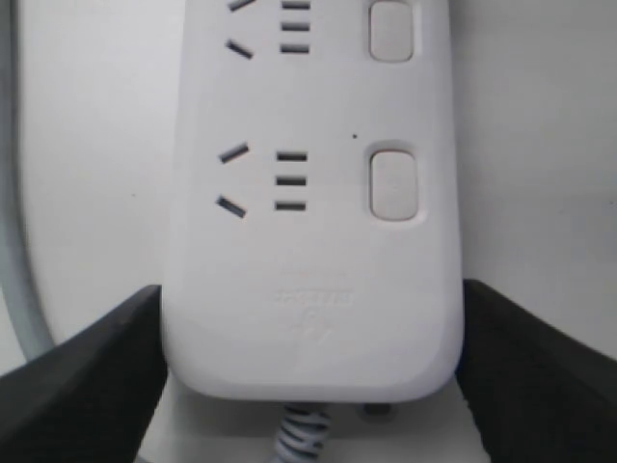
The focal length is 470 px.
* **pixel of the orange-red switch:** not in view
* **pixel of the switch:** (393, 184)
